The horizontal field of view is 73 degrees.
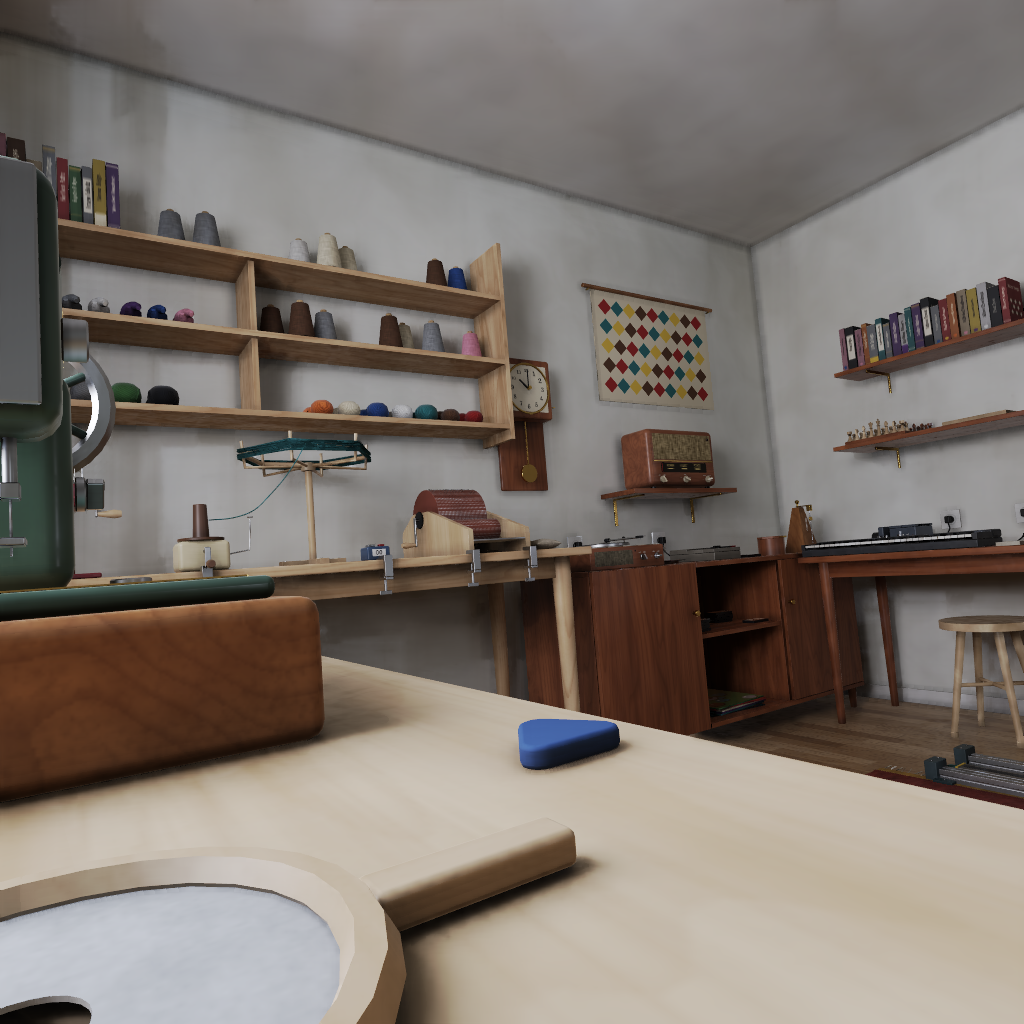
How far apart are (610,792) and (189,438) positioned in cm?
237.2

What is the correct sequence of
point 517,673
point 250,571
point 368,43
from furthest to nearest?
1. point 517,673
2. point 368,43
3. point 250,571

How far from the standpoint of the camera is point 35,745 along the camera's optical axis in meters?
0.232

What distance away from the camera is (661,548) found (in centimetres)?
275.2

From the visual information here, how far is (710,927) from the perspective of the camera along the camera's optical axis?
0.398 ft

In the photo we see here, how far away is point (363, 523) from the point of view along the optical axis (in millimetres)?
2570

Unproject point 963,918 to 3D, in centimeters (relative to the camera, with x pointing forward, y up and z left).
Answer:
(11.8, -7.0, -7.7)

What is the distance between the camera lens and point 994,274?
299.1cm

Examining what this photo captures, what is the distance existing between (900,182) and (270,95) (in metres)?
2.865

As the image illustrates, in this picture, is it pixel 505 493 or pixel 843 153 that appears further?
pixel 843 153

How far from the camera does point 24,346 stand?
12.25 inches

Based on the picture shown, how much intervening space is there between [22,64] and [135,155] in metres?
0.369

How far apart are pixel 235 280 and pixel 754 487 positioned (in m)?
2.797

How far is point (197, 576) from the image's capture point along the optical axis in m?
1.676

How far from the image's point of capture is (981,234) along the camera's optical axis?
9.940ft

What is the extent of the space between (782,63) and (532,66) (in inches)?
36.25

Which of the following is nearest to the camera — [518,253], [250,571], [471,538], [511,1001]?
[511,1001]

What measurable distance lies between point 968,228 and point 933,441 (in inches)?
37.36

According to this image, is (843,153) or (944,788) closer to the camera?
(944,788)

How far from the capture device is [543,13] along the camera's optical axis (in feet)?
7.217

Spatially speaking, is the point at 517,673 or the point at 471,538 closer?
the point at 471,538

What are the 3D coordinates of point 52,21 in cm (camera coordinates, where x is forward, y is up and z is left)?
(208.6, 148.6, 139.2)

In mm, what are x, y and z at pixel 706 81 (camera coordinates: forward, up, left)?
(2578, 1612, -728)
